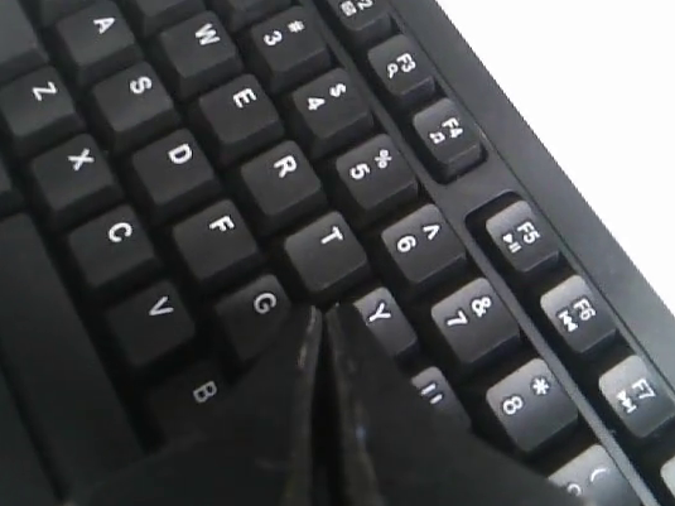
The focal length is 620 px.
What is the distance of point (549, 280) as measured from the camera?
13.4 cm

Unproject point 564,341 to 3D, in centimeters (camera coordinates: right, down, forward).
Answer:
(4.6, 1.8, 12.9)

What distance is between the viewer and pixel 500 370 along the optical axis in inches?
5.08

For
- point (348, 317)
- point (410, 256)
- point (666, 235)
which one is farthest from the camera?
point (666, 235)

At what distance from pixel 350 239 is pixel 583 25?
9.9 cm

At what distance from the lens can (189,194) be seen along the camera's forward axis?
13.2 centimetres

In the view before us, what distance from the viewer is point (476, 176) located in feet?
0.460

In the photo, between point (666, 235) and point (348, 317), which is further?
point (666, 235)

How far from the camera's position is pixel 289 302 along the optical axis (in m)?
0.129

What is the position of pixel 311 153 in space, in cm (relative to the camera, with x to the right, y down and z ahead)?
(-0.6, -2.2, 13.8)

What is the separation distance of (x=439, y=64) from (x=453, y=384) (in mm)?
73

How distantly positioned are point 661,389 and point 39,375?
12.2 centimetres

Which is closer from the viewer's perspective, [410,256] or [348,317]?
[348,317]

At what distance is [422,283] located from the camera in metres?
0.131

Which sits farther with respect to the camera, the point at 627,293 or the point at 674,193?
the point at 674,193

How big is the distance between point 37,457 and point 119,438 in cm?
1.7

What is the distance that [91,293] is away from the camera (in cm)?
12.7

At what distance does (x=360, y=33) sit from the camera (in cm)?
14.3

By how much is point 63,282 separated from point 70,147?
30 millimetres

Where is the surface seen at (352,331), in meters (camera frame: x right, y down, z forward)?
(0.002, 0.013, 0.104)

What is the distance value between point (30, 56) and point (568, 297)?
0.423ft

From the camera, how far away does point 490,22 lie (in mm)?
172

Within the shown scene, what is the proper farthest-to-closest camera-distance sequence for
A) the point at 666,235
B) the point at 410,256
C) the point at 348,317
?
the point at 666,235 → the point at 410,256 → the point at 348,317
